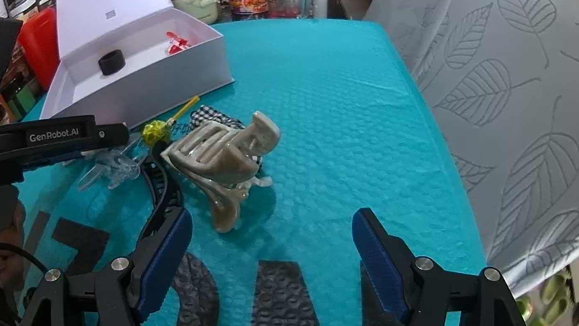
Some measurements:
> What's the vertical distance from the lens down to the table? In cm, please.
15.1 cm
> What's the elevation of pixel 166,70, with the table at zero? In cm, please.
4.5 cm
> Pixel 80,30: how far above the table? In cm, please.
9.0 cm
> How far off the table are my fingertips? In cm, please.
3.4 cm
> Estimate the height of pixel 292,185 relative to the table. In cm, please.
0.0 cm
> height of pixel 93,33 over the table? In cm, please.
7.6 cm
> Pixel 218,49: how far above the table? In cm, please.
4.3 cm
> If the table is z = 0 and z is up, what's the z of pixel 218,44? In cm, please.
4.8 cm
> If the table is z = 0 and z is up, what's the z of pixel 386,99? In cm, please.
0.0 cm
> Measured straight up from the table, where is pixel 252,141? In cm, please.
7.2 cm
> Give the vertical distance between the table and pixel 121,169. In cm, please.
2.2 cm
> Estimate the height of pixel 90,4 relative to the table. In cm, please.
12.3 cm
